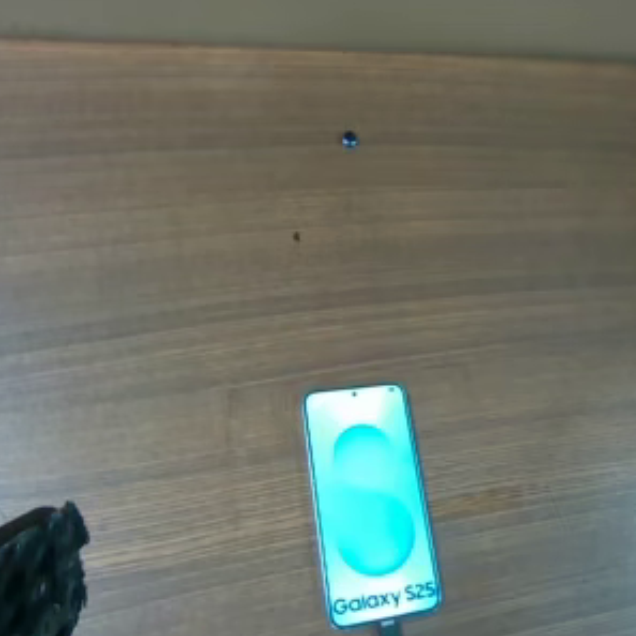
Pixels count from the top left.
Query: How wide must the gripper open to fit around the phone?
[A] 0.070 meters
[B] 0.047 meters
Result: [A]
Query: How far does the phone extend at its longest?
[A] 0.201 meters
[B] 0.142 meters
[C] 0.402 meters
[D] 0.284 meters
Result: [B]
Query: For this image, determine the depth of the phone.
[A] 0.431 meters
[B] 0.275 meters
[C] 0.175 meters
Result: [A]
